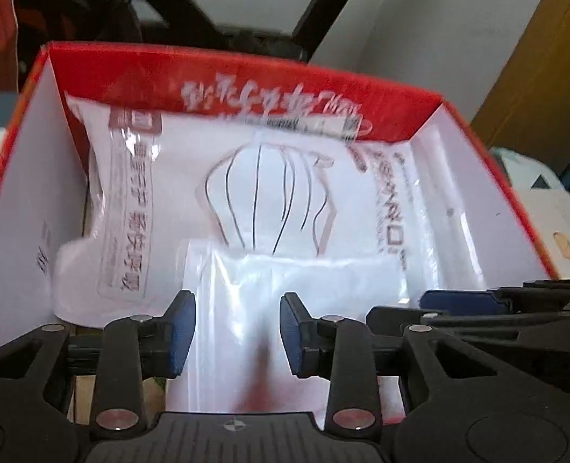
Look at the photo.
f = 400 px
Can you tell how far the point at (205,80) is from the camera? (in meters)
0.241 meters.

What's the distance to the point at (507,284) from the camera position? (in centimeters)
23.4 centimeters.

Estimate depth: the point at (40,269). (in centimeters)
17.1 centimeters.

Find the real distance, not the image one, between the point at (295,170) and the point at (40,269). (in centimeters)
15.2 centimeters.

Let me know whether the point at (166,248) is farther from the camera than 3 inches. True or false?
True.

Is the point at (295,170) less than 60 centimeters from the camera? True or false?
True.

